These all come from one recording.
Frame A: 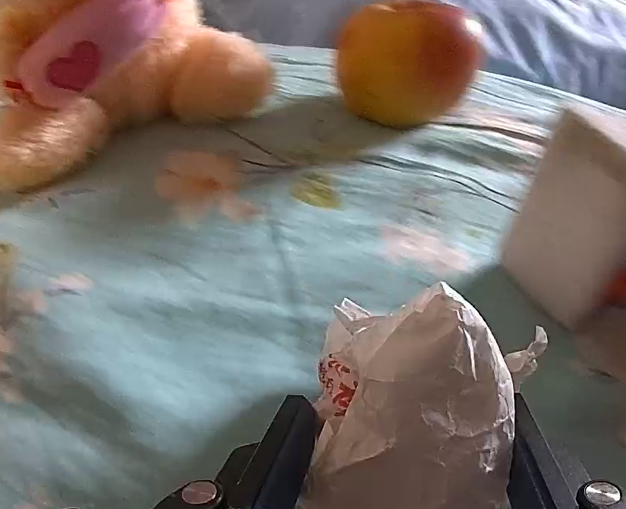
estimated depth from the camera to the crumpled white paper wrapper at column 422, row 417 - 85 mm
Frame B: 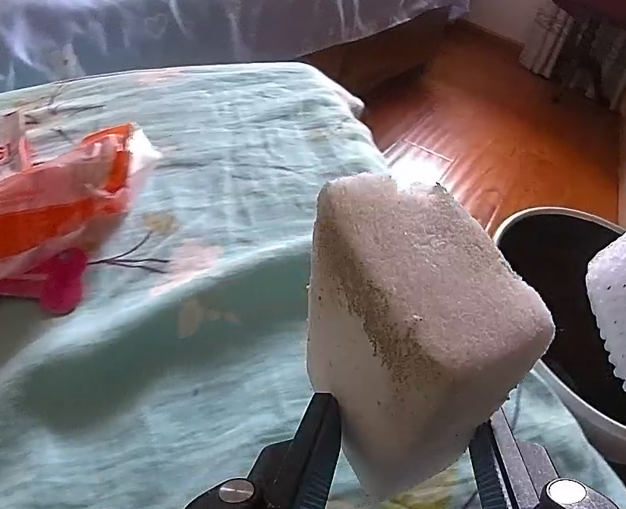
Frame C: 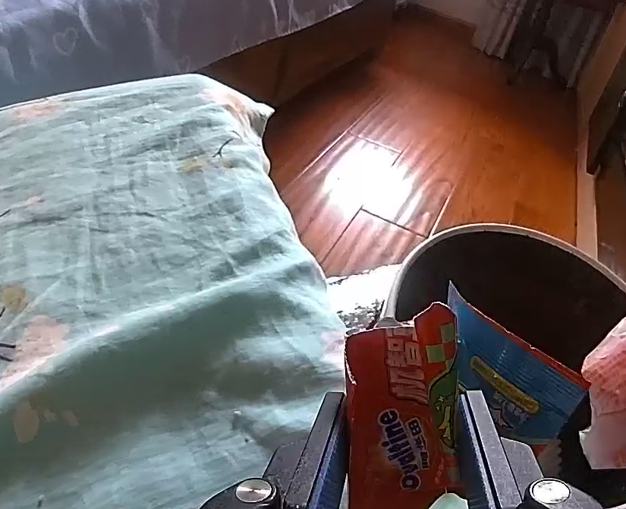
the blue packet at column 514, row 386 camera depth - 132 mm
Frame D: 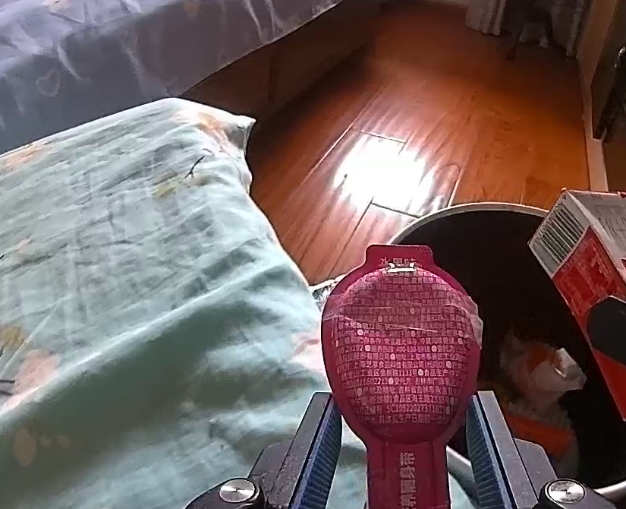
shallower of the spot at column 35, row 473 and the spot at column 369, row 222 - the spot at column 35, row 473
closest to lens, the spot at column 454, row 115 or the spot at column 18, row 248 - the spot at column 18, row 248
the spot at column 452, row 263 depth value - 307 mm
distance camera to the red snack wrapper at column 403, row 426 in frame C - 103 mm
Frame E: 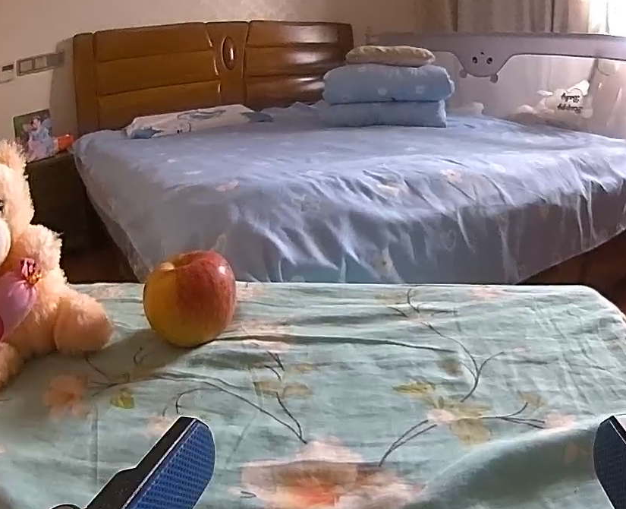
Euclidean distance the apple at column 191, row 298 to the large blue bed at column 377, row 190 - 419 mm
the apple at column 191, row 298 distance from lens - 411 mm
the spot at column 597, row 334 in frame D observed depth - 125 mm
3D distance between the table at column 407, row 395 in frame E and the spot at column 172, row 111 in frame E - 2409 mm
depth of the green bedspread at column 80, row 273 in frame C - 207 mm
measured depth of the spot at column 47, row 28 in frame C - 463 mm
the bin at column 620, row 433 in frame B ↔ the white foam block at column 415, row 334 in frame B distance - 198 mm
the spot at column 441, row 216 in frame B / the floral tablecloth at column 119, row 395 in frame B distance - 142 mm
